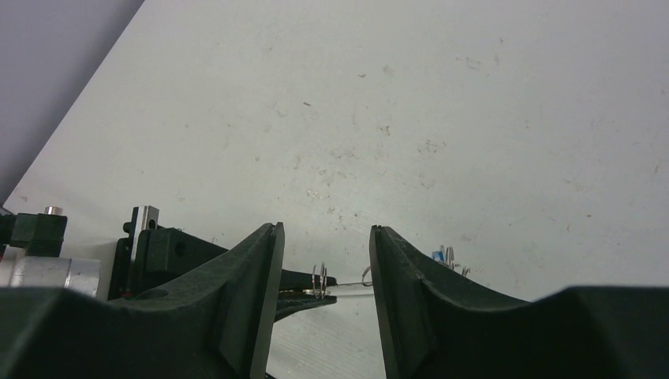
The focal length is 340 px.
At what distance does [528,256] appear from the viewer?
1.327 feet

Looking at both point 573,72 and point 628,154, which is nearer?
point 628,154

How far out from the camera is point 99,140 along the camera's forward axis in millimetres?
553

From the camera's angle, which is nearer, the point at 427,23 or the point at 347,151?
the point at 347,151

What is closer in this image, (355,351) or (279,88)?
(355,351)

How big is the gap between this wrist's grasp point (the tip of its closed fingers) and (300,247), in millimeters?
310

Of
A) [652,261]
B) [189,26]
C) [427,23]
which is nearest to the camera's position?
[652,261]

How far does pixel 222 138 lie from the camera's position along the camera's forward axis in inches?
20.37

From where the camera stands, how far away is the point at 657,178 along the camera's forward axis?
406 millimetres

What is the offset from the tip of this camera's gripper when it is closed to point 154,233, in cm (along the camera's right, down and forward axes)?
(-8.5, 0.4, 1.9)

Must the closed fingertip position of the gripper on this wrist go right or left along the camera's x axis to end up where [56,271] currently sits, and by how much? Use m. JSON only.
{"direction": "left", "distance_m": 0.089}

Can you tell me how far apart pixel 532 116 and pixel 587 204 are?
0.13 metres

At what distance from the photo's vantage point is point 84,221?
20.29 inches

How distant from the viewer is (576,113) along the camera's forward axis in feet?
1.46

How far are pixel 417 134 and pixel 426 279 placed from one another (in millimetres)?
410

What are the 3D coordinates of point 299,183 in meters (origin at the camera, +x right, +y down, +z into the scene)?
(-0.045, -0.008, 0.477)

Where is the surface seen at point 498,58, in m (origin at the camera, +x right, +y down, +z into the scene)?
(0.237, -0.187, 0.484)

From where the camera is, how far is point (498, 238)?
16.36 inches

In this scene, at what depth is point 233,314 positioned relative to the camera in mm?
80

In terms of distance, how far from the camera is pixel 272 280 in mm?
132

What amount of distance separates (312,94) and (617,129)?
40.7 cm

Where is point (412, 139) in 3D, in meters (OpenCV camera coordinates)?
(0.110, -0.068, 0.470)

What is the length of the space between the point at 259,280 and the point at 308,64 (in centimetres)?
47.8

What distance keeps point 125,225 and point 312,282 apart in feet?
0.38

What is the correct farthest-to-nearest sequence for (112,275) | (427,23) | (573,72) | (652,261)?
(427,23) > (573,72) > (652,261) > (112,275)

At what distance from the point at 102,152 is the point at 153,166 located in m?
0.10

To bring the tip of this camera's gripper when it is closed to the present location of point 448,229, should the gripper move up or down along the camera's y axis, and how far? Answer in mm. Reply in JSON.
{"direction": "down", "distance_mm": 32}
